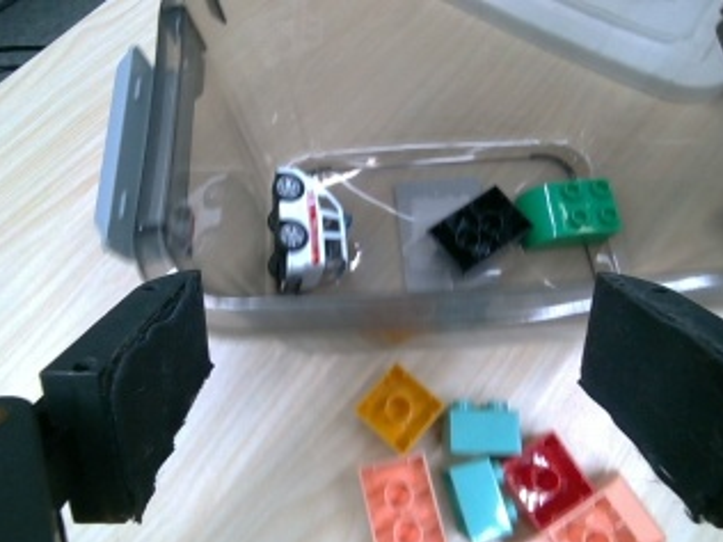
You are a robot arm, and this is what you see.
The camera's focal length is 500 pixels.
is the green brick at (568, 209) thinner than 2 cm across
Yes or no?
no
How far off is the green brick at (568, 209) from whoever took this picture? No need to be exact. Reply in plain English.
The depth is 27 cm.
